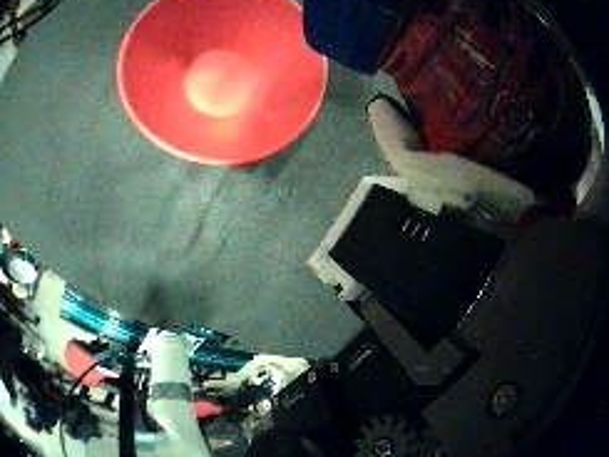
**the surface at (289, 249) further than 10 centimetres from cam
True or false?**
True

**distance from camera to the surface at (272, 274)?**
Somewhere near 30.3 centimetres.

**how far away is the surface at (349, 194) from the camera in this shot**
About 31.0 centimetres.

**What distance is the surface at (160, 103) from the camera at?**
Somewhere near 10.7 centimetres.

